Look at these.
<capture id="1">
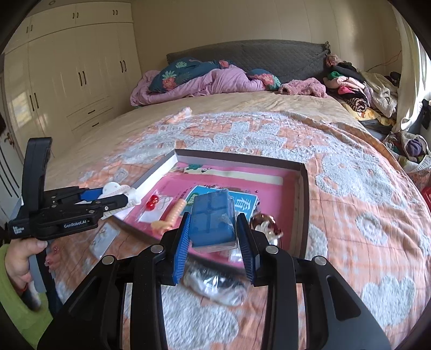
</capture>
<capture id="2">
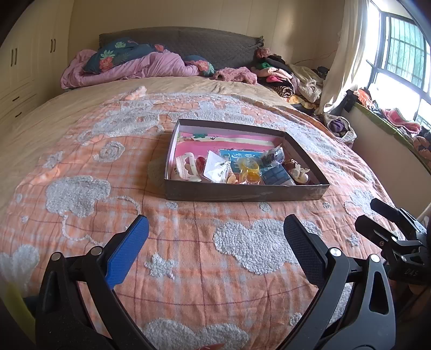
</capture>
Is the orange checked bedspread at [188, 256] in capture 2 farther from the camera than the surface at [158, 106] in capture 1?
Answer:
No
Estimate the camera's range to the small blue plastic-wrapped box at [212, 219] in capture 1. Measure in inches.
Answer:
About 4.1 inches
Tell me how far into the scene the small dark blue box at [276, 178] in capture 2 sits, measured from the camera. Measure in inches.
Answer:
About 10.5 inches
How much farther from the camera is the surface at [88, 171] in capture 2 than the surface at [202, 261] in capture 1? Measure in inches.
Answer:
3.3 inches
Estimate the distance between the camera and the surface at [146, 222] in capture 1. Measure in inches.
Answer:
About 9.8 inches
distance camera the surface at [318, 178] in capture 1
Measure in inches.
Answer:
About 11.6 inches
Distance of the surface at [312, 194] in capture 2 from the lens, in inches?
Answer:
About 10.7 inches
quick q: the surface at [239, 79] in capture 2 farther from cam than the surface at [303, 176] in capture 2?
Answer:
Yes
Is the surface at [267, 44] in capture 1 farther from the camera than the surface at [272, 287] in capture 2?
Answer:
Yes
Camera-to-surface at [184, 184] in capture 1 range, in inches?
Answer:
About 13.1 inches
